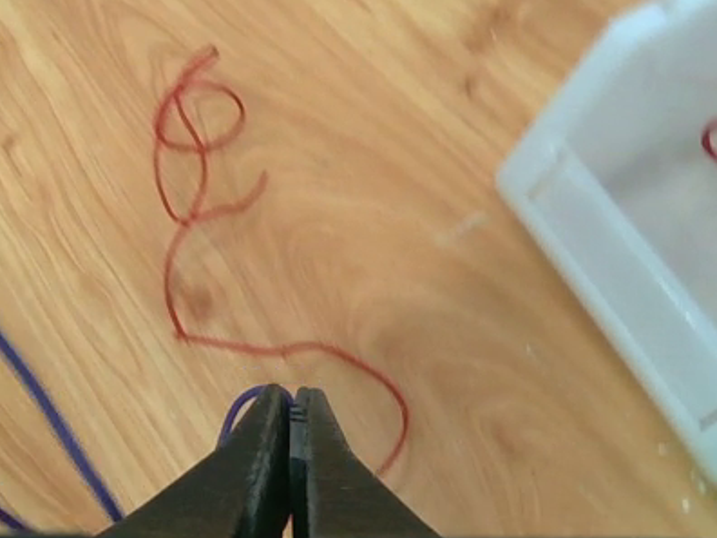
Prompt: Camera-to-point (288, 89) range, in centimeters? Round it.
Response: 34cm

Prompt: Taking 20cm as the threshold, is point (373, 499) beyond it from the camera?
Response: No

Prompt: Distance, point (650, 433) to point (343, 297), in centimeters? Round it.
Response: 12cm

Prompt: how far apart point (288, 89) and point (707, 290)
(Unit: centimeters) Round it.
Response: 19cm

Prompt: What's the distance from my viewpoint to point (614, 287), in centimeters? Round it.
Response: 24cm

Prompt: Estimate how far from the lens point (343, 297) is. (Unit: centimeters) Round it.
Response: 29cm

